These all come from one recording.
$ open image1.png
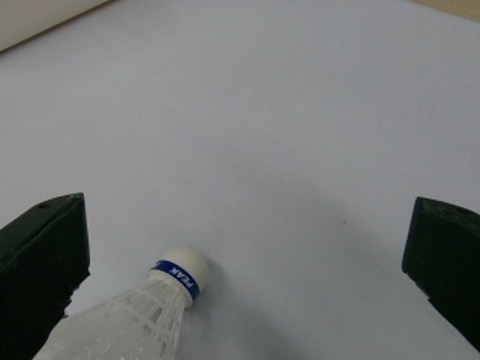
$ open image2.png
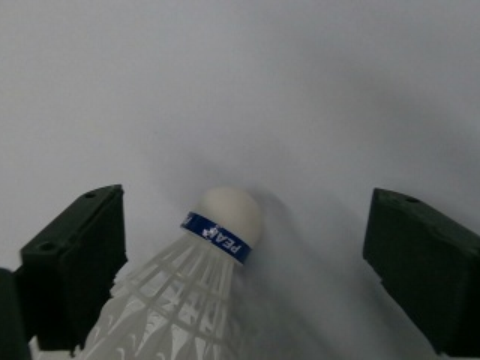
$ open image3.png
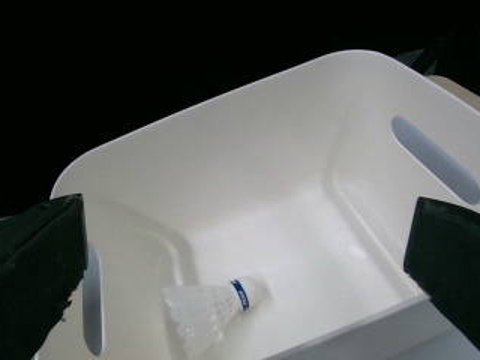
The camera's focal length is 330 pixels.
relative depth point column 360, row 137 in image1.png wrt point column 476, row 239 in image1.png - 5.8 in
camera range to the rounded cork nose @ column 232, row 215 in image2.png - 4.2 in
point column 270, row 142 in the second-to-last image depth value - 5.0 in
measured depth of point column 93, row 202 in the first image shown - 7.6 in
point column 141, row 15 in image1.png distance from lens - 12.4 in
